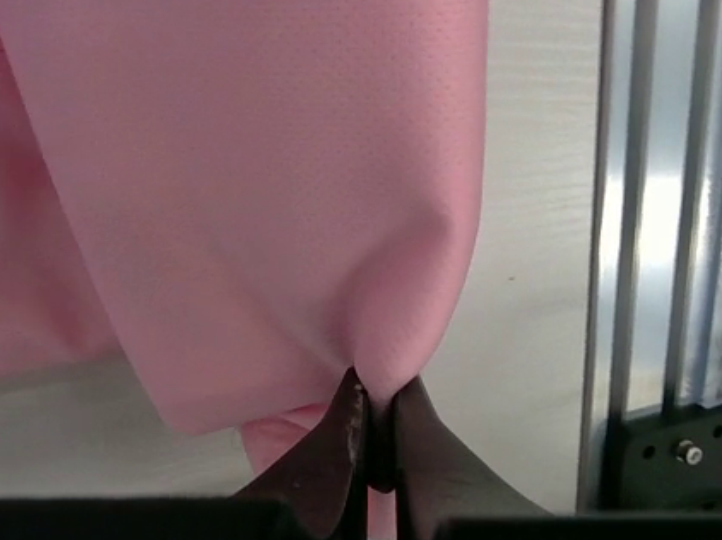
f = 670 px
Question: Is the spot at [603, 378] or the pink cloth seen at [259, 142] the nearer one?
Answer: Looking at the spot at [603, 378] and the pink cloth seen at [259, 142], what sits nearer the lens is the pink cloth seen at [259, 142].

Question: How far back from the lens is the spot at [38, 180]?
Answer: The distance between the lens and the spot at [38, 180] is 17.8 cm.

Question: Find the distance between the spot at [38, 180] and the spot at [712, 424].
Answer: The spot at [38, 180] and the spot at [712, 424] sit about 27.6 cm from each other.

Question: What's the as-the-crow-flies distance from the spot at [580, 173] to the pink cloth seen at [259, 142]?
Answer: Measured in 3D, the distance from the spot at [580, 173] to the pink cloth seen at [259, 142] is 14.5 cm.

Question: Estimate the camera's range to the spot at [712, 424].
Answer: The distance between the lens and the spot at [712, 424] is 28.4 cm.

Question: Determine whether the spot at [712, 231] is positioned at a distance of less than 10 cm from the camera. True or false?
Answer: False

